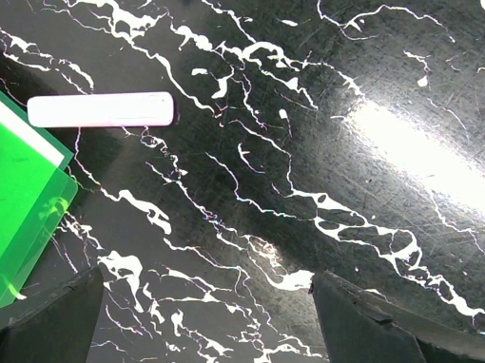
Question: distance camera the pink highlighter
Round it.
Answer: 27 centimetres from the camera.

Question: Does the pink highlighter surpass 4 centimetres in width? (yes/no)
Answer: No

